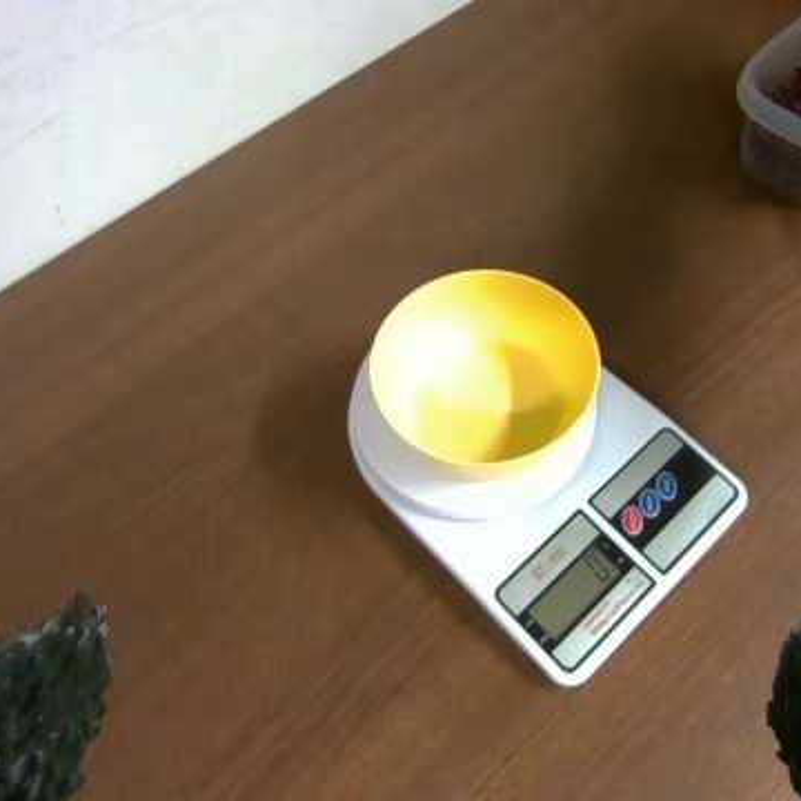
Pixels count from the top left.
[request] How far forward is the white scale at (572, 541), measured from the fingertips along where the gripper points in metres?
[reply] 0.246 m
[request] quick check: the red button left or right of the tool tip
[reply] right
[request] How far to the left or right of where the gripper is pointing is the white scale in metres?
[reply] right: 0.065 m
[request] Measured only along the gripper's pointing direction, how far away from the fingertips is the red button in metres?
[reply] 0.256 m
